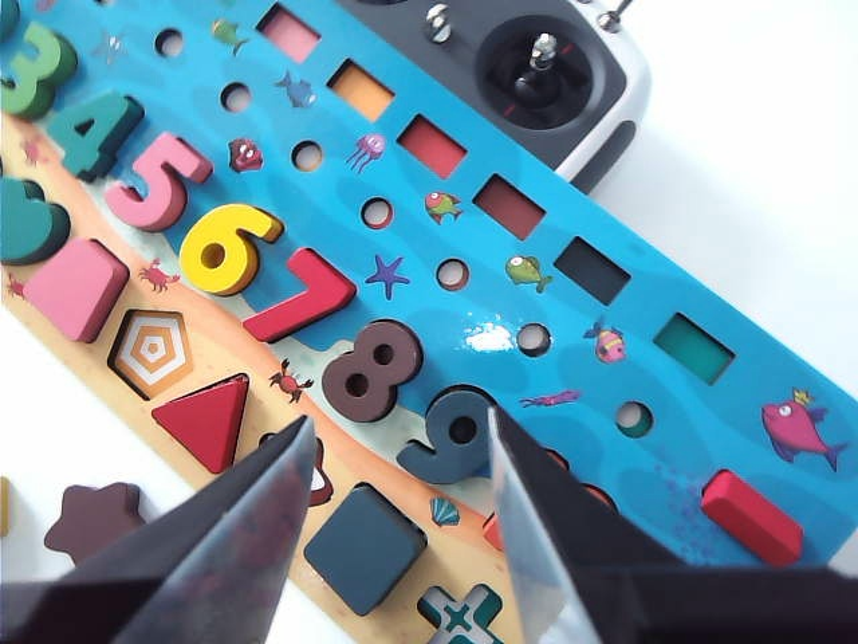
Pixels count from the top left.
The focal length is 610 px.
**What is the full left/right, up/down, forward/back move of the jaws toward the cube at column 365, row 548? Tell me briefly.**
Approximately 17 mm left, 85 mm down and 51 mm forward.

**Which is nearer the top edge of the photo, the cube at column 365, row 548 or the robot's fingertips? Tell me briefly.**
The robot's fingertips are nearer the top of the photo than the cube at column 365, row 548.

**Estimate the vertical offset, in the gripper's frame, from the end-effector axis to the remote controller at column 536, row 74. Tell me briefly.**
66 mm up.

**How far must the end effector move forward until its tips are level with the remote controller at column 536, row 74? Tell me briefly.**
162 mm from the fingertips.

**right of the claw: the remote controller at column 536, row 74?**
yes

